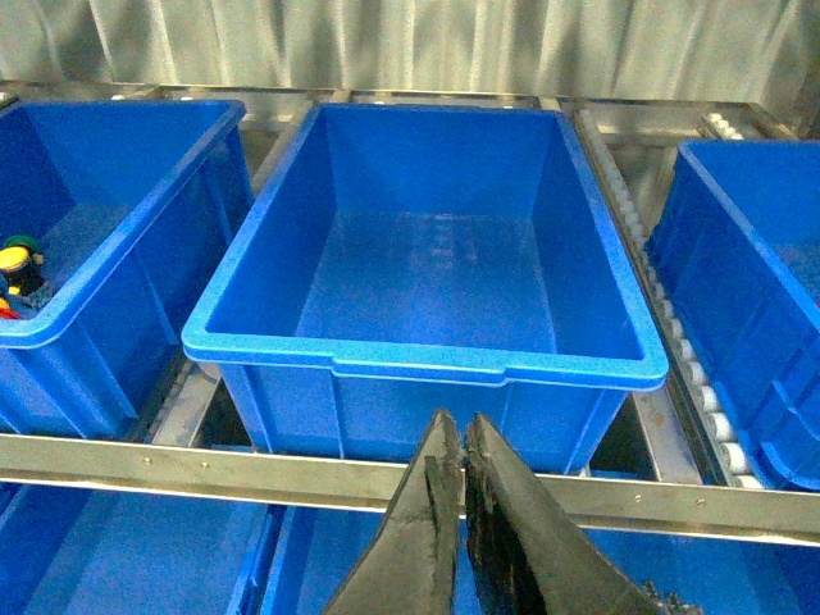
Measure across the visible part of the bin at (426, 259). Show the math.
Physical size ~ 35.2 cm
Edge pixels: (217, 270), (643, 297)
Size in the image = sqrt((643 - 217)**2 + (297 - 270)**2) = 427 px
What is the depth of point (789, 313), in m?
0.429
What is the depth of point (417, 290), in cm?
67.1
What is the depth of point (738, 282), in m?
0.508
